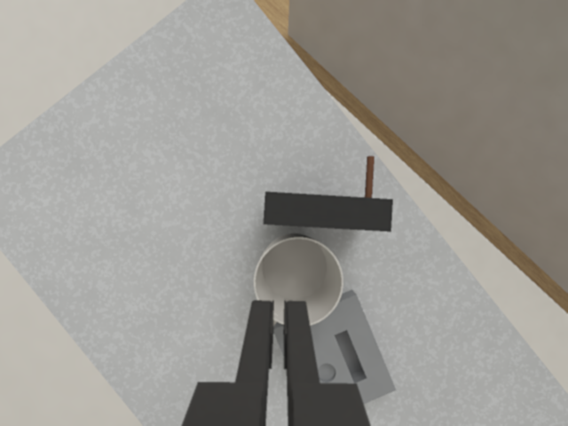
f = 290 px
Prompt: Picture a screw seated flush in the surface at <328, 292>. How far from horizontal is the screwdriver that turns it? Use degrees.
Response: 1°

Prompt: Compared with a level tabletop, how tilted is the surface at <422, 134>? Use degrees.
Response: 90°

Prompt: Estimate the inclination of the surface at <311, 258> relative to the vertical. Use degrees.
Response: 90°

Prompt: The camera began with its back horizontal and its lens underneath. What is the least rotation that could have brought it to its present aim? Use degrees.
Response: 1°

